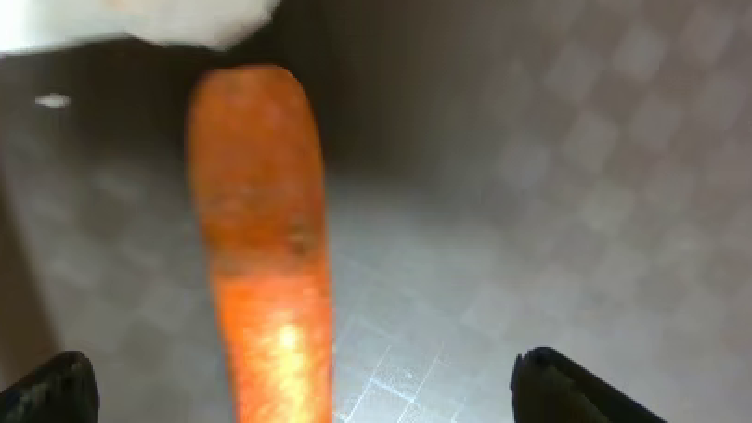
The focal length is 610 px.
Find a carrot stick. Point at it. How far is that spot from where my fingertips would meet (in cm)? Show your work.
Where the fingertips would meet: pixel (301, 381), depth ≈ 9.5 cm
Carrot stick: pixel (255, 160), depth ≈ 12.4 cm
Forward = object depth - fingertip depth = 12.4 - 9.5 = 2.9 cm
Right of the fingertips ≈ -1.0 cm
Down from the fingertips ≈ -3.5 cm
Distance = sqrt(forward^2 + right^2 + down^2) = sqrt(2.9^2 + (-1.0)^2 + (-3.5)^2) = 4.7 cm
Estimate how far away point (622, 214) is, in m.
0.153
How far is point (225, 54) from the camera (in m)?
0.147
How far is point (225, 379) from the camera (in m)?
0.155
